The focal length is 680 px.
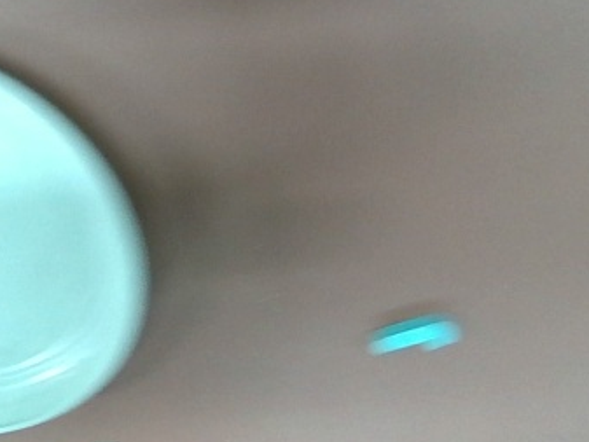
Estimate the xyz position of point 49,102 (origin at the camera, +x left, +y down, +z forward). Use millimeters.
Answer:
(99, -48, 263)

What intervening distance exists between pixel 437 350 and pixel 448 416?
46 mm

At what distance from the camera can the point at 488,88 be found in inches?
10.90

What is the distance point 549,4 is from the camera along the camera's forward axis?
0.263 metres

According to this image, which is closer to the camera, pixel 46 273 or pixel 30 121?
pixel 30 121

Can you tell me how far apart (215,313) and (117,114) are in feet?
0.350

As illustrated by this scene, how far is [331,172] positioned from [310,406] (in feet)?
0.437

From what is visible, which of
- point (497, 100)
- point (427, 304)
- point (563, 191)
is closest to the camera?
point (497, 100)

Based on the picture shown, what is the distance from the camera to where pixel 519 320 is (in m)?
0.335

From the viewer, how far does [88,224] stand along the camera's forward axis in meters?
0.282

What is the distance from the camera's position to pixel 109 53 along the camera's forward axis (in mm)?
257

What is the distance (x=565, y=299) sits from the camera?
33.1cm

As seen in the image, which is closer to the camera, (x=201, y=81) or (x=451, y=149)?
(x=201, y=81)

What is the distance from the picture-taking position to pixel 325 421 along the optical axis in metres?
0.359

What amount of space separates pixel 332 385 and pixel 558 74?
17.8cm

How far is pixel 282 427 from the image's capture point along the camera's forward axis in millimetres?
360

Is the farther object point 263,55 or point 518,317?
point 518,317

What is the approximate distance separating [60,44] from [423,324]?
8.01 inches

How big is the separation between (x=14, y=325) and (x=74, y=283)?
41mm

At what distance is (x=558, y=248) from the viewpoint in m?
0.316

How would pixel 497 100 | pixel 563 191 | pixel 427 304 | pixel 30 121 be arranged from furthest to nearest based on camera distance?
pixel 427 304 > pixel 563 191 > pixel 497 100 > pixel 30 121

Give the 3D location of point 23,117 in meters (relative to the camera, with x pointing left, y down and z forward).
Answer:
(0.107, -0.041, 0.257)

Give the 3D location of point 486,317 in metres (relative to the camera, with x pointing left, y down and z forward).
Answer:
(-0.089, 0.045, 0.332)
